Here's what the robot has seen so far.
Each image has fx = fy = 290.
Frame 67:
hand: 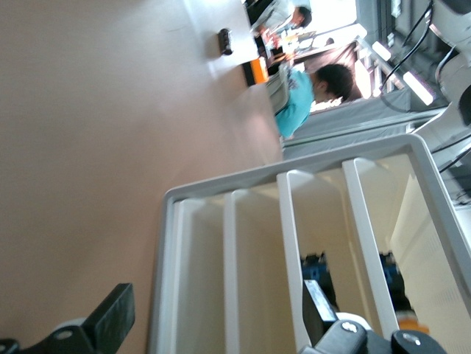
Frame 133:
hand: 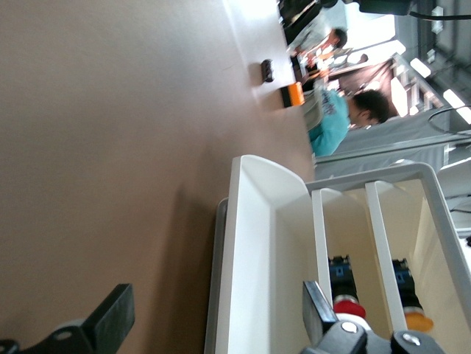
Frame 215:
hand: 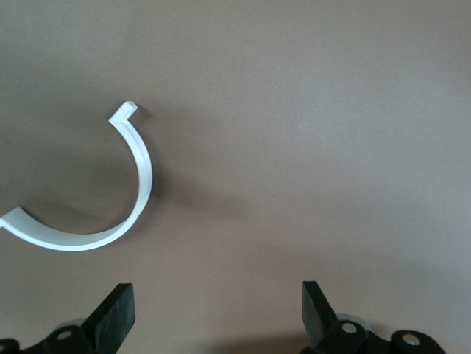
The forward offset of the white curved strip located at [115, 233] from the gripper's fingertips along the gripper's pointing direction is 13.9 centimetres.
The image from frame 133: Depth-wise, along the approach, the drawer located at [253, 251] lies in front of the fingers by 17.2 centimetres.
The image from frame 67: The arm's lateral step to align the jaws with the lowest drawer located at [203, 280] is 3.5 centimetres to the left.
